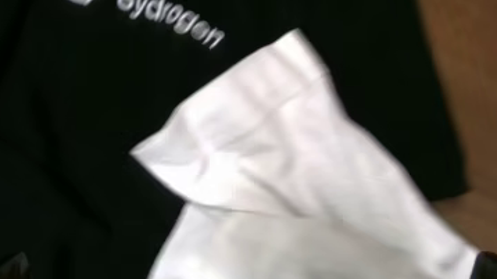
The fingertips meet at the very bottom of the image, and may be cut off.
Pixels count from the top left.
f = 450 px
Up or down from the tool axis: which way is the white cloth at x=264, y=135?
down
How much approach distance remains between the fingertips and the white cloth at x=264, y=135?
0.108 m
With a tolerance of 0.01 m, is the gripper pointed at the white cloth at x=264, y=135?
nope
